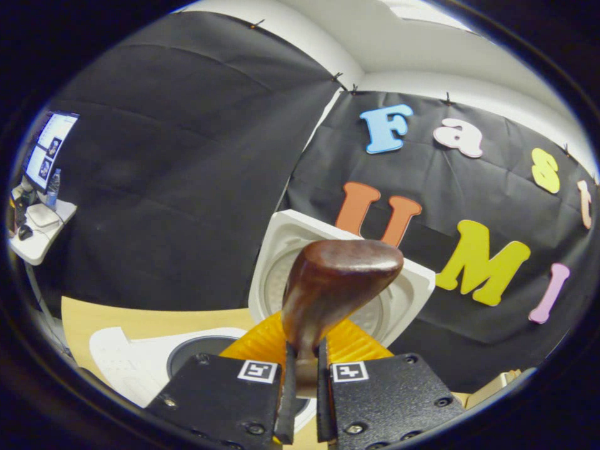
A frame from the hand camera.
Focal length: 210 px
(1) Depth of the surface at (x=332, y=142) from the viewer? Measure in centimetres. Leave out the unit.
Solution: 86.2
(2) Estimate how far from the lens the wooden spoon located at (x=332, y=287) is. Measure in centimetres. Leave out the unit.
Solution: 6.1
(3) is the surface at (x=229, y=159) closer than 45cm to the camera
Solution: No.
(4) Estimate how far from the lens the surface at (x=417, y=234) is. Measure in centimetres. Leave out the unit.
Solution: 65.0
(5) Between the surface at (x=392, y=330) and the surface at (x=224, y=360), which is nearer the lens?
Solution: surface at (x=224, y=360)
(6) is the surface at (x=444, y=300) further away than 40cm from cam
Solution: Yes.
(7) What's the distance from my viewpoint to the surface at (x=153, y=124)? Measure in centimetres. Leave out the unit.
Solution: 55.4
(8) The surface at (x=332, y=142) from the surface at (x=392, y=330), distance? Measure in centimetres. Leave out the unit.
Solution: 88.8
